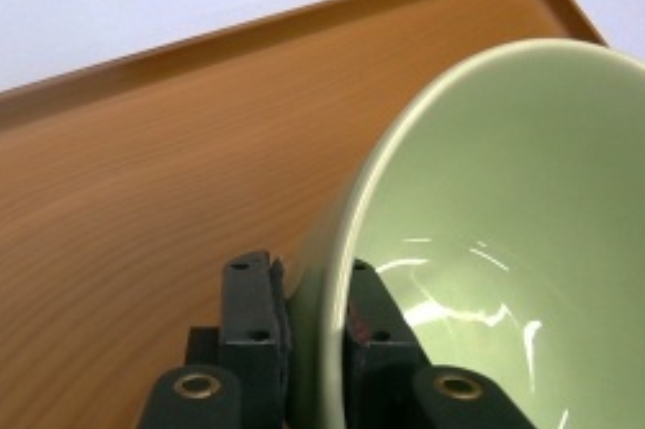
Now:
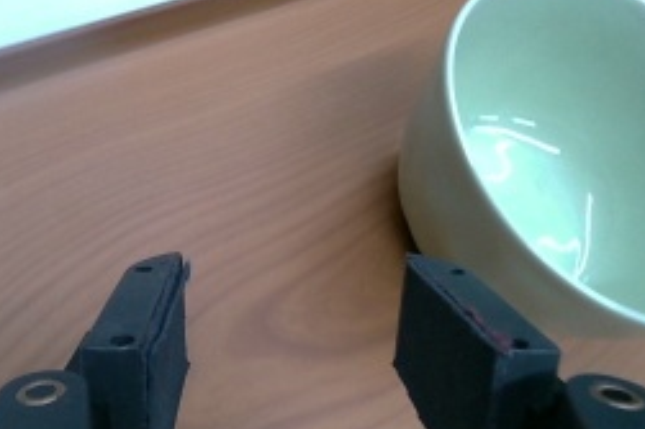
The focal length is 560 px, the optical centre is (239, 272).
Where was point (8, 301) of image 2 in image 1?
[19, 332]
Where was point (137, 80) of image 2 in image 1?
[136, 119]
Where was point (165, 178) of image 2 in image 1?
[163, 213]
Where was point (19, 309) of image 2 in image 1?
[29, 339]
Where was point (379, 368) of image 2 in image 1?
hidden
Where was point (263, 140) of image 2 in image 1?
[253, 176]
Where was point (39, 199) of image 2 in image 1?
[46, 233]
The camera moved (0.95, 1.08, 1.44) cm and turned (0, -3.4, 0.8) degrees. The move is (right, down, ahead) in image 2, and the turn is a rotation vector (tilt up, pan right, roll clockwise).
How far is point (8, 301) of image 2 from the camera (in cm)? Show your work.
Match in image 1: (19, 332)
Lens distortion: small
Without the rotation = (19, 332) rotated by (0, 3.4, -0.8) degrees = (57, 334)
Shift in x = 57 - 8 = 49 px
Pixels from centre = 57 - 239 = -182 px
Depth = (focal length × move right - pixels from centre × move ahead) / shift = (560 × 0.95 - (-182) × 1.44) / 49 = (532 - (-262.08)) / 49 = 794.08 / 49 = 16.2 cm
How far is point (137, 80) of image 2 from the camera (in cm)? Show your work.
Match in image 1: (136, 119)
Lens distortion: small
Without the rotation = (136, 119) rotated by (0, 3.4, -0.8) degrees = (168, 122)
Shift in y = 122 - 80 = 42 px
Pixels from centre = 122 - 272 = -150 px
Depth = (focal length × move down - pixels from centre × move ahead) / shift = (560 × 1.08 - (-150) × 1.44) / 42 = (604.8 - (-216)) / 42 = 820.8 / 42 = 19.5 cm
